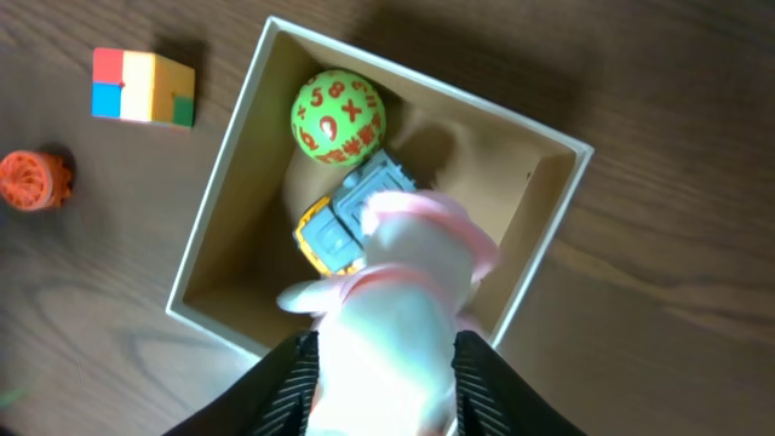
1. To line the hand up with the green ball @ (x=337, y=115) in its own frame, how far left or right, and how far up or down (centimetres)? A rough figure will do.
3 to the left and 3 up
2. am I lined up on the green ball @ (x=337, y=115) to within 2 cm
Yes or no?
no
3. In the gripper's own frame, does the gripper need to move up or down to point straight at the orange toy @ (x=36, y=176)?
down
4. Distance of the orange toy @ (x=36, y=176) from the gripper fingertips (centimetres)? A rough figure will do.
39
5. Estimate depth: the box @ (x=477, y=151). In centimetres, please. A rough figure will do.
30
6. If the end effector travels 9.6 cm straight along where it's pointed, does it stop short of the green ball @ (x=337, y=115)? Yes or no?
yes
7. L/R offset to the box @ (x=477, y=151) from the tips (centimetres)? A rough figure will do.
7 to the right
